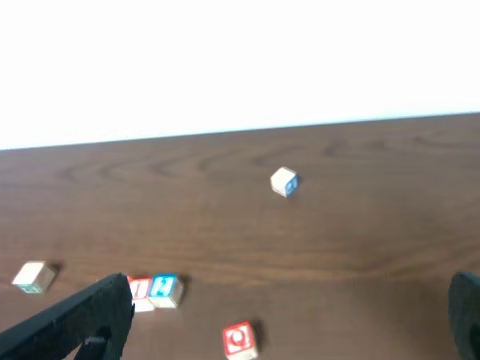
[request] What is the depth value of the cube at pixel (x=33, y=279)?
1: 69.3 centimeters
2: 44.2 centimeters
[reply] 2
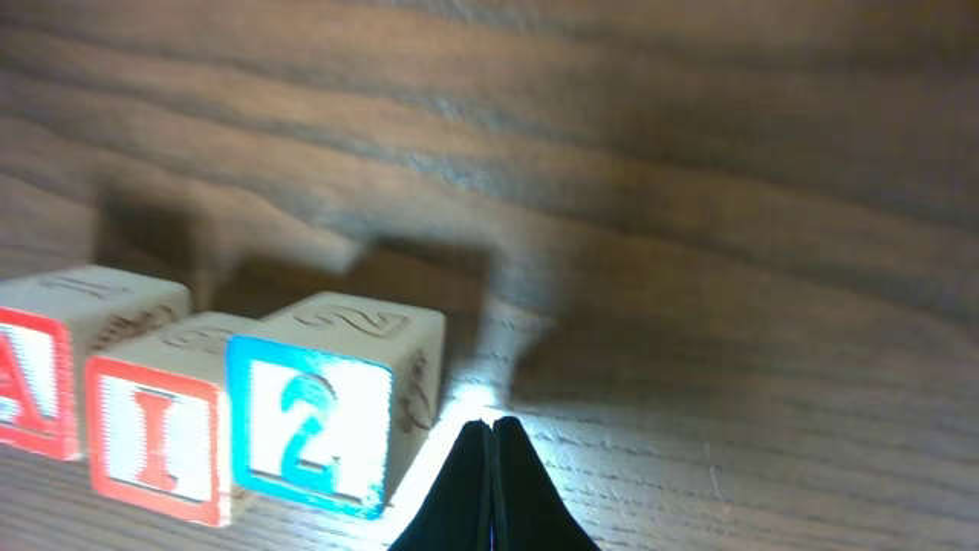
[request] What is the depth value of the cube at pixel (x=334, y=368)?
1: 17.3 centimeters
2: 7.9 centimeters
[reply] 2
